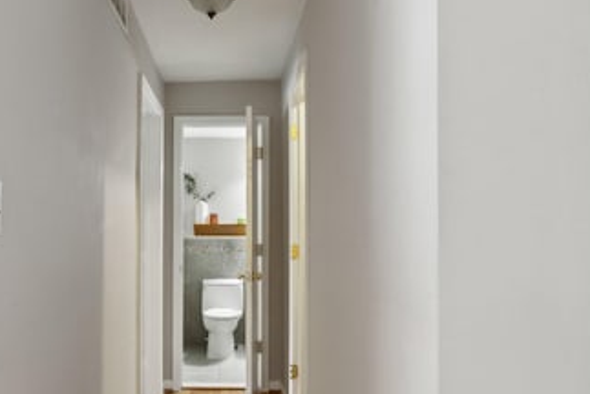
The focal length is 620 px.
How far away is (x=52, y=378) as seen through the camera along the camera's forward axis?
180 centimetres

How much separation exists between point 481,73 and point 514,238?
1.01 feet

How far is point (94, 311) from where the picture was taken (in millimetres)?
2369

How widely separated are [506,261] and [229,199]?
233 inches

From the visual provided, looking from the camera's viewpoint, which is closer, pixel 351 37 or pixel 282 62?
pixel 351 37

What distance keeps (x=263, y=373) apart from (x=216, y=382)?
0.65 metres

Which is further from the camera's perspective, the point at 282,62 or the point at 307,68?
the point at 282,62

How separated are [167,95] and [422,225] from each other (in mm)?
3854

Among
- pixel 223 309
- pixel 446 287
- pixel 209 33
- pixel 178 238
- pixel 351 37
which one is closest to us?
pixel 446 287

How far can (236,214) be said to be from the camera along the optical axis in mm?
6958

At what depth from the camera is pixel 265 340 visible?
14.7 ft

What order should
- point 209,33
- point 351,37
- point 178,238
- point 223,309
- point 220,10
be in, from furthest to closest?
point 223,309 > point 178,238 > point 209,33 > point 220,10 > point 351,37

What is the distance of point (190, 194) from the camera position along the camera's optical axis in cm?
686

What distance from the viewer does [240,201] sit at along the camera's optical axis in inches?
275

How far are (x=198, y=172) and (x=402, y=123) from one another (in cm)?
570

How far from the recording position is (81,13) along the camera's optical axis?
7.29 feet

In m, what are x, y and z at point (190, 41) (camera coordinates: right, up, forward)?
(-0.66, 0.97, 3.89)

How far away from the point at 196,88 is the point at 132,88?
1535 mm

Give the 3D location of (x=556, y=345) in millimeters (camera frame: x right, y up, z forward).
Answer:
(473, -276, 1174)

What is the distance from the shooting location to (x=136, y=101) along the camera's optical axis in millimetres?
3419

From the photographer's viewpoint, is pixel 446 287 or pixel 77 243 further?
pixel 77 243

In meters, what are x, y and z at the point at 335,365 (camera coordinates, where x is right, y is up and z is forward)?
(0.15, -0.64, 2.31)

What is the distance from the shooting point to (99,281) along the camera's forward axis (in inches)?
97.3
